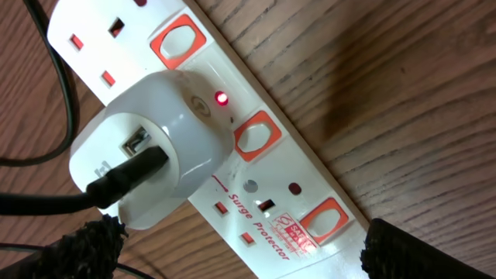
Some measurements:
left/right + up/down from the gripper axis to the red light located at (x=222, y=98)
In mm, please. left by 11 mm, up by 40 mm
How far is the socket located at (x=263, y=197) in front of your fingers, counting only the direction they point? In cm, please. roughly 3.0 cm
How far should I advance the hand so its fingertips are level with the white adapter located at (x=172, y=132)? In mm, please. roughly 8 mm
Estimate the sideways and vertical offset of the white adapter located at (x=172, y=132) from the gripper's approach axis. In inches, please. left by 1.0 in, up by 1.5 in
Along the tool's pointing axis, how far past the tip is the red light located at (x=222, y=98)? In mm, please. roughly 39 mm
